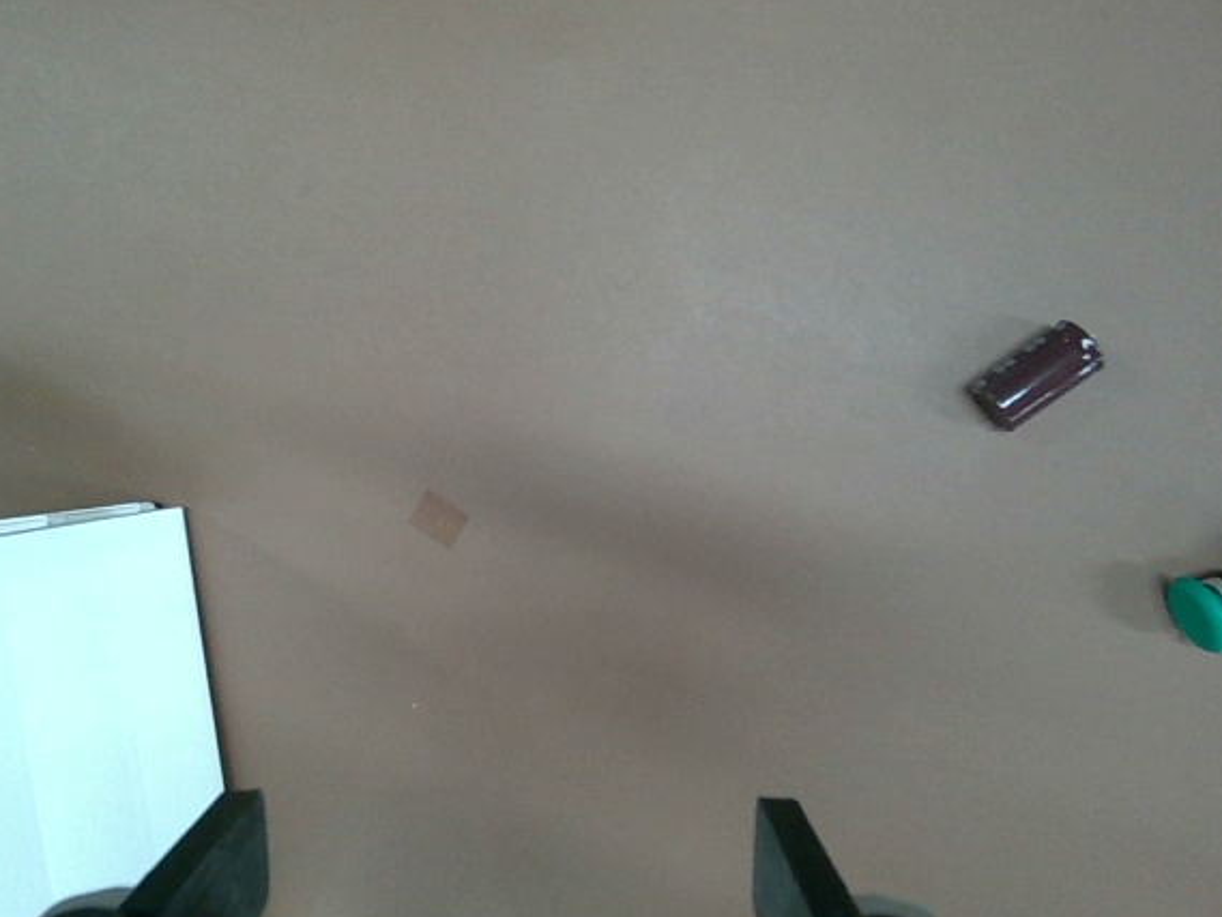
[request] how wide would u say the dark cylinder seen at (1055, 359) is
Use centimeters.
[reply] 3.0 centimeters
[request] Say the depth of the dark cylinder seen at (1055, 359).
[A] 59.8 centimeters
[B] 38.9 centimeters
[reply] B
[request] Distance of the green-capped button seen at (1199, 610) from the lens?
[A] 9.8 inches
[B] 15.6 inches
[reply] B
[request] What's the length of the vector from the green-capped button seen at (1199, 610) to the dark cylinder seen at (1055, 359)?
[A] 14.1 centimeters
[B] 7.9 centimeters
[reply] A
